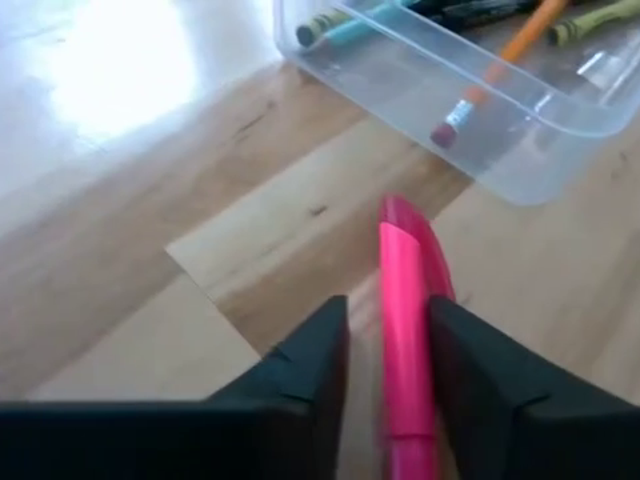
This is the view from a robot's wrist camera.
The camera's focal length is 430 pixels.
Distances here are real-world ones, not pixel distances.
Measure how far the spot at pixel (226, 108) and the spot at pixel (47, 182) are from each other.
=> That's roughly 55 mm.
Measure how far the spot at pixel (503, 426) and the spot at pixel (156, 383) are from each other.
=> That's roughly 72 mm.
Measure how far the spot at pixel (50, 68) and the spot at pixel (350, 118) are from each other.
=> That's roughly 101 mm.
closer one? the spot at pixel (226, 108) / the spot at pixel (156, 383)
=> The spot at pixel (156, 383) is nearer the lens.
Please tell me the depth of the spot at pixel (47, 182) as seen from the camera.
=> Maybe 125 mm.
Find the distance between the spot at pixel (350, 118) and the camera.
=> I'd say 142 mm.
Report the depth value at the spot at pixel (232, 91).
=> Its depth is about 147 mm.
